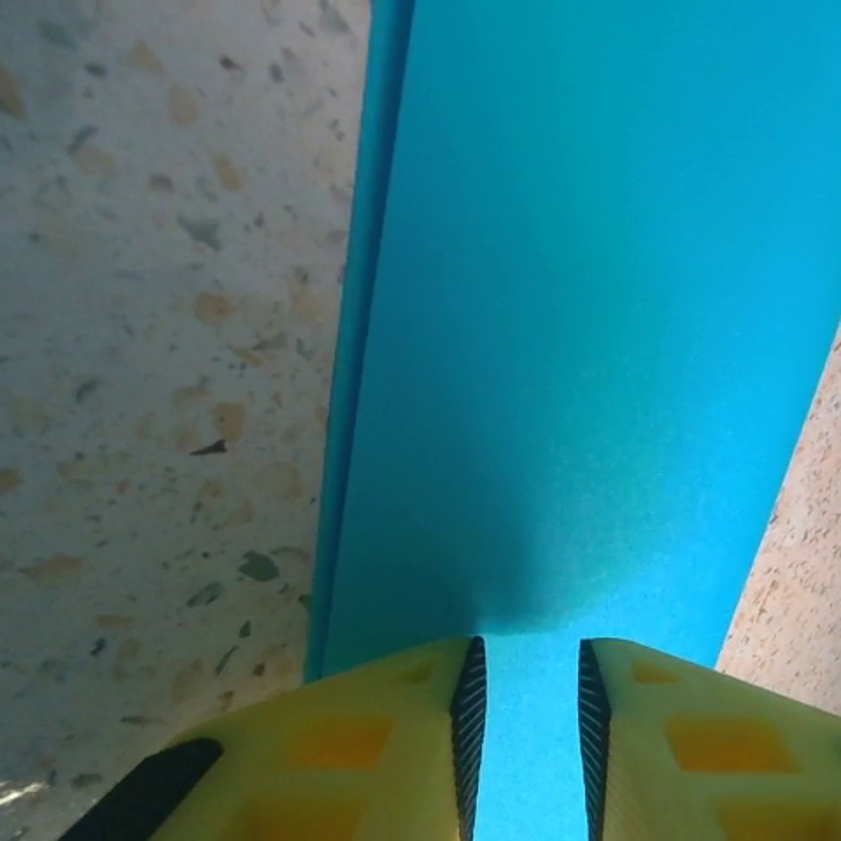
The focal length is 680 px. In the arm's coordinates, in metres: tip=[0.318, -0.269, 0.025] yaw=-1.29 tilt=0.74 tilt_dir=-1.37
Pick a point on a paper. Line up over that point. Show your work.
Paper: at (628, 316)
Going straight down, the gripper lands at: (478, 622)
Error right in the picture ≈ 0.027 m
Error up in the picture ≈ 0.041 m
Picture right, in the arm's axes = (cos(yaw), sin(yaw)) = (cos(-1.29), sin(-1.29)) = (0.277, -0.961)
Picture up, in the arm's axes = (-sin(yaw), cos(yaw)) = (0.961, 0.277)
Move = error right · picture right + error up · picture up = 0.027 · (0.277, -0.961) + 0.041 · (0.961, 0.277) = (0.047, -0.015) m
Goal = tip + move = (0.318, -0.269) + (0.047, -0.015) = (0.365, -0.284) m
Length of the move = √(0.047² + (-0.015)²) = 0.049 m
Already lined up (within 0.02 m)? 0.049 ≥ 0.02, so no
